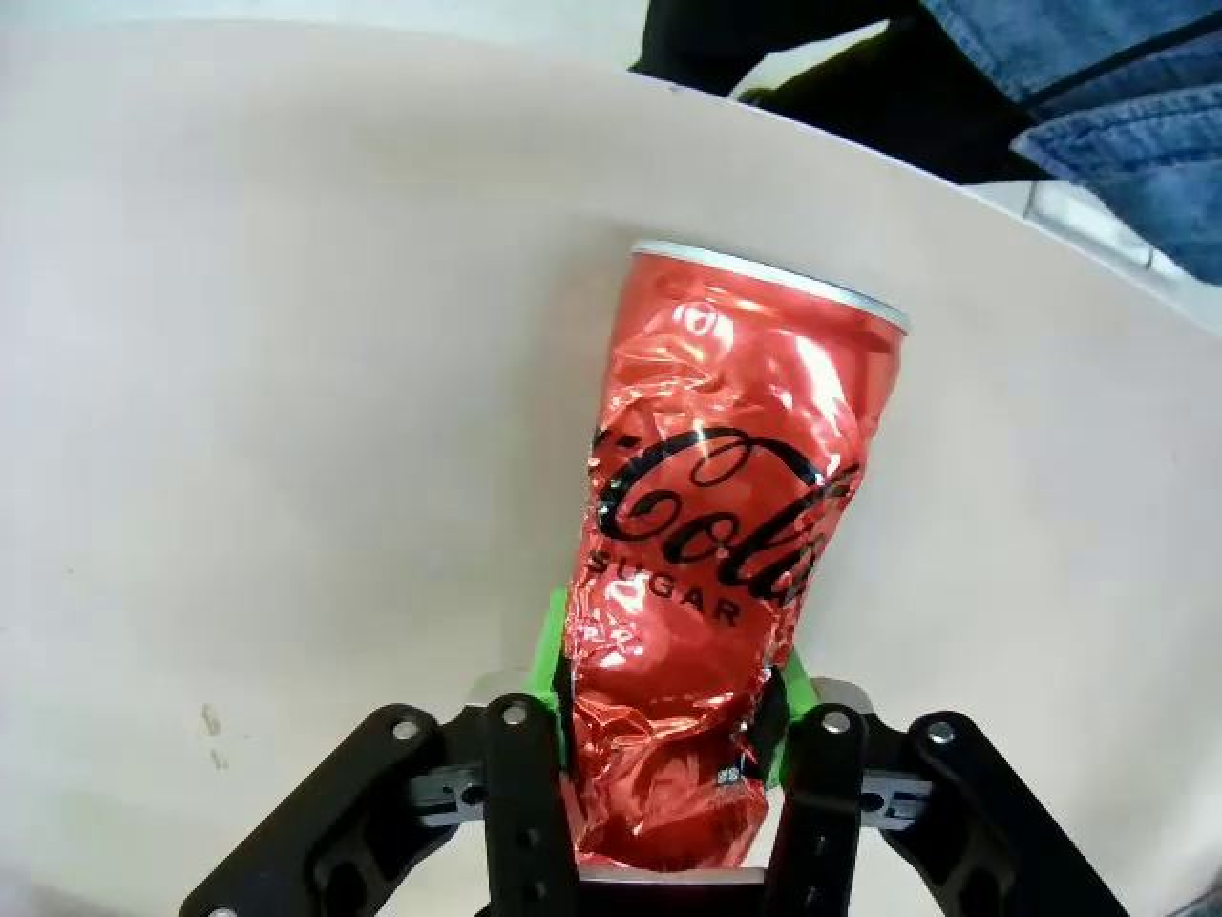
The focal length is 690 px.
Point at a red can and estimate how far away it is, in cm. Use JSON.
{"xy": [753, 371], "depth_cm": 10.8}
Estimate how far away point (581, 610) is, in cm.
12.1
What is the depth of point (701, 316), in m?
0.109
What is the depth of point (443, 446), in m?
0.137
